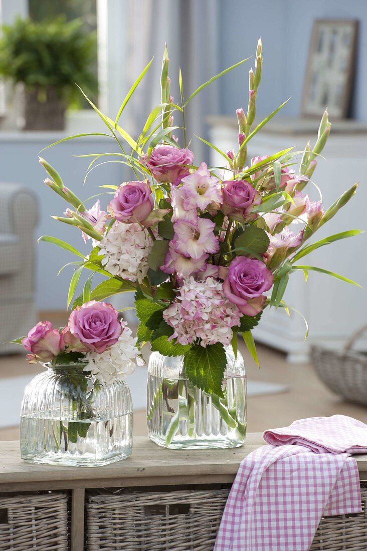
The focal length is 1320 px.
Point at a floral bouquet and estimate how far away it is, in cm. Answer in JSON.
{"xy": [197, 231], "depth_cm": 190.7}
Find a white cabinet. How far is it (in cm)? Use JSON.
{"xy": [339, 258], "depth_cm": 455.2}
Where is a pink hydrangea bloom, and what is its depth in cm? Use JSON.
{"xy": [202, 313], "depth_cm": 187.6}
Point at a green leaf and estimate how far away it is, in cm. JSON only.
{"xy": [325, 242], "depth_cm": 195.2}
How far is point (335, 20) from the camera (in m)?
4.958
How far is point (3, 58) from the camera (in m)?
5.581
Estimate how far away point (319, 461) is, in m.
1.982
